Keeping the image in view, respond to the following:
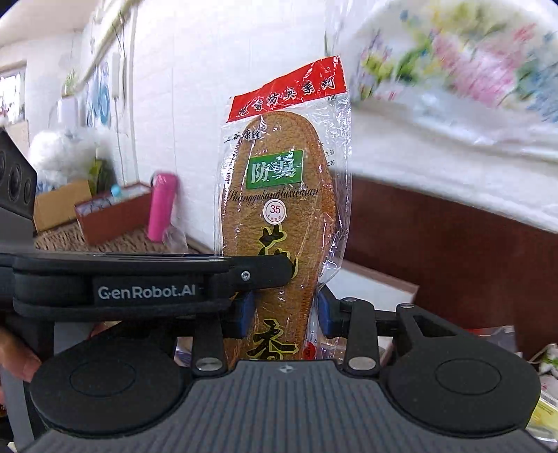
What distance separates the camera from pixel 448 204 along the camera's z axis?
0.277 metres

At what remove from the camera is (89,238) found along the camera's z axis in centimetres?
62.7

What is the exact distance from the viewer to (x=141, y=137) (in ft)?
2.580

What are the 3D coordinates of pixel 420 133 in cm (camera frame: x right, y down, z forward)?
(17.3, -11.8, 29.1)

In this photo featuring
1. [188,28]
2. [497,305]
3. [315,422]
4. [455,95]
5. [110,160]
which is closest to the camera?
[315,422]

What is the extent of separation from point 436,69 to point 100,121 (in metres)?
1.535

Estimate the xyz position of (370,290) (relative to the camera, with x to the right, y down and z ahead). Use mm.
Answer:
(122, 95, 359)

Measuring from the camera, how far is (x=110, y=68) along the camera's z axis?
86.6 centimetres

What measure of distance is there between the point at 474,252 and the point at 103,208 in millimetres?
885

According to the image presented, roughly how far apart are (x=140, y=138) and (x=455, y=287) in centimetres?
99.3

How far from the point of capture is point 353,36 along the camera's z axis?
0.233 m

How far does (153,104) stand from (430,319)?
85.6cm

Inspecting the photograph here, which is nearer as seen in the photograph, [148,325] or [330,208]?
[148,325]

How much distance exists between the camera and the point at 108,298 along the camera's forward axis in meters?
0.061

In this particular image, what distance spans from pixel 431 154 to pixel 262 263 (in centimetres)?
28.7

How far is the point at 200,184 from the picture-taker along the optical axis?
0.626m

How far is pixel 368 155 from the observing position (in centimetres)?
34.8

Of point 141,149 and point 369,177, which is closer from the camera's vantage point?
point 369,177

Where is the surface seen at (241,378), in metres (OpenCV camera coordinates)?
(-0.010, 0.036, 0.053)

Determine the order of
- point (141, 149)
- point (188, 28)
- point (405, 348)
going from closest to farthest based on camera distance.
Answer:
point (405, 348), point (188, 28), point (141, 149)

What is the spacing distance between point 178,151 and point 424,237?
2.043 ft

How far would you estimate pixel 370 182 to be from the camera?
1.114ft

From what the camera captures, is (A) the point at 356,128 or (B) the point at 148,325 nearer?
(B) the point at 148,325
